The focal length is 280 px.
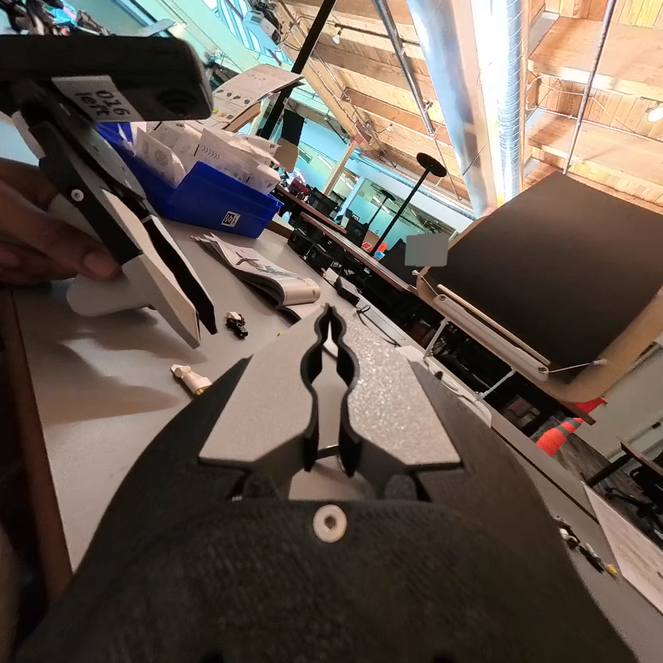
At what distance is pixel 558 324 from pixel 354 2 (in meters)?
5.70

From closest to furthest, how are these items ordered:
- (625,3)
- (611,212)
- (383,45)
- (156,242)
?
1. (156,242)
2. (611,212)
3. (625,3)
4. (383,45)

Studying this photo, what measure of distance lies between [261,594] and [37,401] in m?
0.16

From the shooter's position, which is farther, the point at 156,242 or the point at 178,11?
the point at 178,11

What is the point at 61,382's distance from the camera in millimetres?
148

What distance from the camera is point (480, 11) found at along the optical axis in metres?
2.19

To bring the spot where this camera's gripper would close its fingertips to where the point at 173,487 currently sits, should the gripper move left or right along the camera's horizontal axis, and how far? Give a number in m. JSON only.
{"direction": "left", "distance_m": 0.034}

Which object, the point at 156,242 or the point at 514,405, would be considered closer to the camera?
the point at 156,242

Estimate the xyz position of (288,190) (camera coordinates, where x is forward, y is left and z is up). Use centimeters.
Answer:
(268.7, 41.5, 136.3)

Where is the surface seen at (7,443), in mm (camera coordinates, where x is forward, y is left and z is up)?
(125, 146, -51)

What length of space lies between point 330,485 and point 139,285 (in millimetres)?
180

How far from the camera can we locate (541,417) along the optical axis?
5.598ft

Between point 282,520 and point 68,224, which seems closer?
point 282,520

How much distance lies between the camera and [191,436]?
6.9cm

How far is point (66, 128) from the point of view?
14.6 centimetres

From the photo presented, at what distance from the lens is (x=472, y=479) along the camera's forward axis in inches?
2.39

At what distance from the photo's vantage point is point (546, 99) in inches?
136.82

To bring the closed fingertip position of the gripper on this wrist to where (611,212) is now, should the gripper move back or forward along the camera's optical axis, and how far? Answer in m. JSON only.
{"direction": "forward", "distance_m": 0.389}

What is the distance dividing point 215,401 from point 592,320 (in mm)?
569

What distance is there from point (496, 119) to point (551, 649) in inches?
173.15

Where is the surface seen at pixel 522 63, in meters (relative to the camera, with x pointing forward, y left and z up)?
(2.413, -1.661, 2.323)

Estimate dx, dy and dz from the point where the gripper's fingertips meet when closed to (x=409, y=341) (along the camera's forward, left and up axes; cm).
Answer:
(59.0, -20.9, -4.1)

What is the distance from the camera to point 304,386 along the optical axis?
84 millimetres

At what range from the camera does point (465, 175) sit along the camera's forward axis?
4340mm

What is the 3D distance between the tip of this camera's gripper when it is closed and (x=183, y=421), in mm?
96

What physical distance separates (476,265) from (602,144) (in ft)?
15.21

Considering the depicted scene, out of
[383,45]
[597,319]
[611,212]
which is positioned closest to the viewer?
[597,319]
